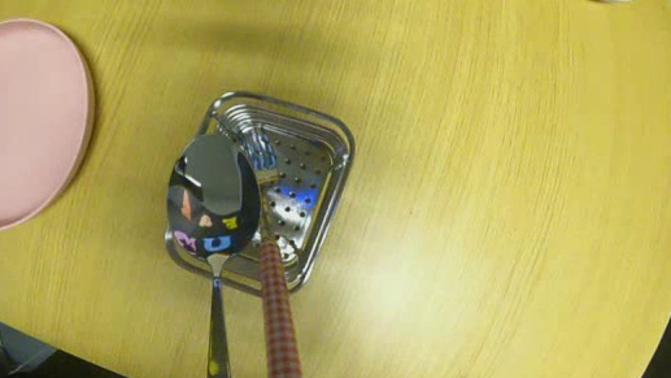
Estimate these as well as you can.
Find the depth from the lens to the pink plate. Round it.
27 cm.
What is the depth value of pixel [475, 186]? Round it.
30 cm.
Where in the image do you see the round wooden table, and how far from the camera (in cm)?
[423, 172], 30 cm
